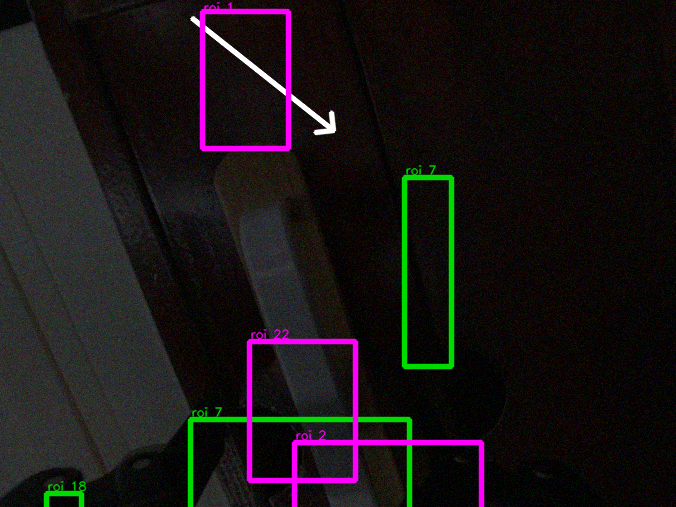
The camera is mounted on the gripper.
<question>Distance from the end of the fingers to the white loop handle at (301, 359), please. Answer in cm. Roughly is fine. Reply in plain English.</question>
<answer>The white loop handle at (301, 359) sits 5 cm from the gripper's fingertips.</answer>
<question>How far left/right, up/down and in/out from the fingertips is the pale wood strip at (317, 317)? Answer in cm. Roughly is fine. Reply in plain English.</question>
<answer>The three-part move needed to put the fingertips on the pale wood strip at (317, 317) is 1 cm right, 4 cm up and 4 cm back.</answer>
